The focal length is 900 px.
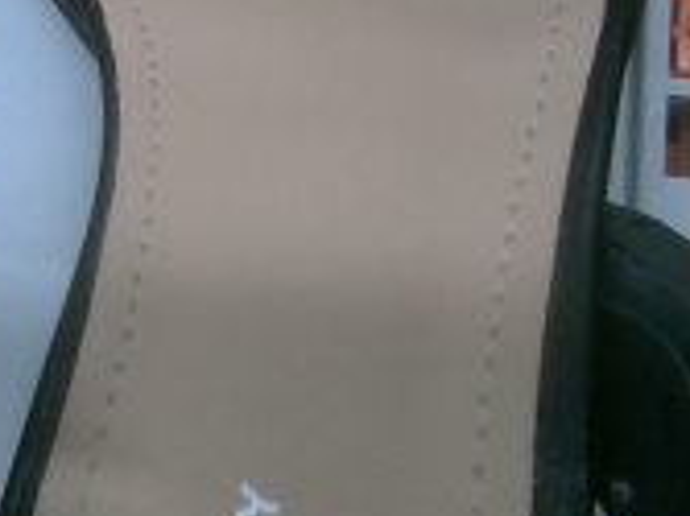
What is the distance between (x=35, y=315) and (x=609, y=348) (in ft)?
0.248

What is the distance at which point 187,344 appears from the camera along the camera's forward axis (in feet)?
0.307

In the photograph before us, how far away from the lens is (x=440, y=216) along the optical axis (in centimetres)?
9.9

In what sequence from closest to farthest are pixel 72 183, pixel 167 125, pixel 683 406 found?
pixel 683 406 < pixel 167 125 < pixel 72 183

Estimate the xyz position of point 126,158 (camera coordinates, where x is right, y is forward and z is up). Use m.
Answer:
(-0.025, 0.099, 0.011)

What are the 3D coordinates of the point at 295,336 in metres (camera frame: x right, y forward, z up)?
(-0.005, 0.095, -0.008)

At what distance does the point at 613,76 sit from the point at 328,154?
0.033 metres

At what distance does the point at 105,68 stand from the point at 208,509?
5.2 cm

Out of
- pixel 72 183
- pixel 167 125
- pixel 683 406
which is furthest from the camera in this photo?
pixel 72 183

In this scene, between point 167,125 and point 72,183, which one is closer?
point 167,125

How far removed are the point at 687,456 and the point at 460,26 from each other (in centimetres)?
5.1

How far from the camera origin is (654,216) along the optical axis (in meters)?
0.112

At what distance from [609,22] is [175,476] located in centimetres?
6.9

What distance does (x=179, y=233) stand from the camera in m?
0.097

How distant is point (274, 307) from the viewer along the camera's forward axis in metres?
0.095

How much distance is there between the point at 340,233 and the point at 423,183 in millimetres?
11

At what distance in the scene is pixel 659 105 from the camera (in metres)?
0.116

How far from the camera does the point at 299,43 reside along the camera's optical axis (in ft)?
0.344

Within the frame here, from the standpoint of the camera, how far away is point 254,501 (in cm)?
9.1

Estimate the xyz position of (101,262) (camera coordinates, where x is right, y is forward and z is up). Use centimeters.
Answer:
(-2.6, 9.5, -0.1)

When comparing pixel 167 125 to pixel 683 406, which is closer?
pixel 683 406

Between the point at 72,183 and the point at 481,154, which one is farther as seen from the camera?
the point at 72,183

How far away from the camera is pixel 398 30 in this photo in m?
0.106
